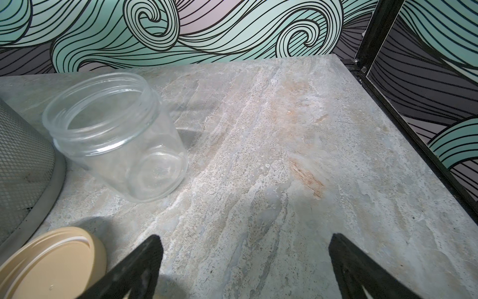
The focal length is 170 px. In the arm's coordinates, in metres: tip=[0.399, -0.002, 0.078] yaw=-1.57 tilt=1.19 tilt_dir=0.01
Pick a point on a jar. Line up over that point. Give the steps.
Jar: at (108, 123)
Going straight down, the gripper lands at: (245, 266)
Error right in the picture ≈ -0.096 m
Error up in the picture ≈ 0.065 m
Picture right, in the arm's axes = (cos(yaw), sin(yaw)) = (cos(-1.57), sin(-1.57)) = (0.001, -1.000)
Picture up, in the arm's axes = (-sin(yaw), cos(yaw)) = (1.000, 0.001)
Move = error right · picture right + error up · picture up = -0.096 · (0.001, -1.000) + 0.065 · (1.000, 0.001) = (0.065, 0.096) m
Goal = tip + move = (0.399, -0.002) + (0.065, 0.096) = (0.464, 0.094) m
Distance to move = √(0.065² + 0.096²) = 0.116 m
Lined up to begin with (within 0.02 m)? 0.116 ≥ 0.02, so no
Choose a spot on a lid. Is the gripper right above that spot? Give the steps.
Lid: at (53, 268)
Going straight down, the gripper lands at: (245, 266)
Error right in the picture ≈ -0.167 m
Error up in the picture ≈ -0.002 m
Picture right, in the arm's axes = (cos(yaw), sin(yaw)) = (cos(-1.57), sin(-1.57)) = (0.001, -1.000)
Picture up, in the arm's axes = (-sin(yaw), cos(yaw)) = (1.000, 0.001)
Move = error right · picture right + error up · picture up = -0.167 · (0.001, -1.000) + (-0.002) · (1.000, 0.001) = (-0.002, 0.167) m
Goal = tip + move = (0.399, -0.002) + (-0.002, 0.167) = (0.397, 0.165) m
Distance to move = √((-0.002)² + 0.167²) = 0.167 m
Lined up (within 0.02 m)? 0.167 ≥ 0.02, so no
